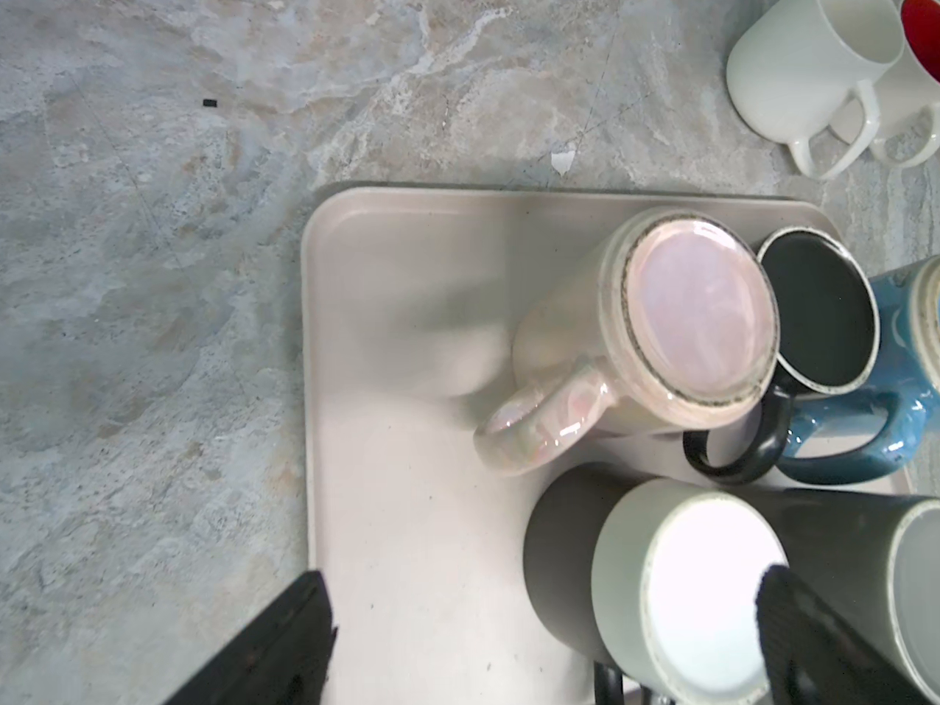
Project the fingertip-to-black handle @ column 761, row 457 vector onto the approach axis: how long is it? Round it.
12 centimeters.
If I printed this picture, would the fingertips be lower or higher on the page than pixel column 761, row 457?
Lower.
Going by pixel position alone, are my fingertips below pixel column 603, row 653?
No.
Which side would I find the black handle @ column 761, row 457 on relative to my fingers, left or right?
Right.
